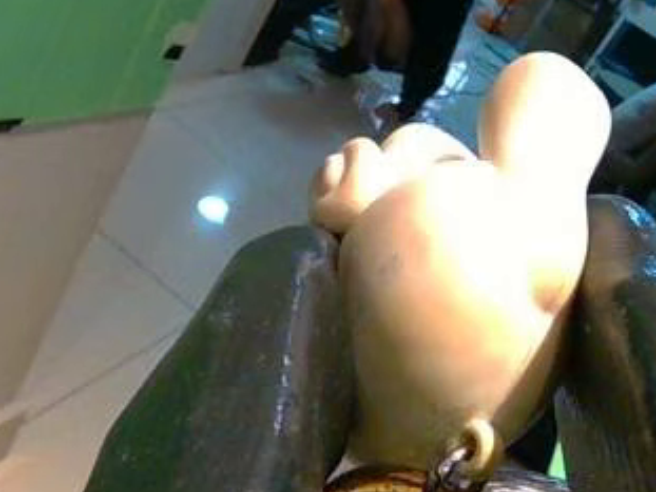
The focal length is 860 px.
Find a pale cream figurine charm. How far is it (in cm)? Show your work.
Pixel: (465, 246)
Edge pixels: (335, 234), (578, 279)
Span in pixels = sqrt((578 - 335)**2 + (279 - 234)**2) = 247 px
Actual span ~ 2.4 cm
Depth = focal length * actual span / span in pixels = 860 * 2.4 / 247 = 8.4 cm
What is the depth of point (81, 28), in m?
0.689
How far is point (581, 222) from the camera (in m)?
0.084
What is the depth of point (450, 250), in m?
0.081
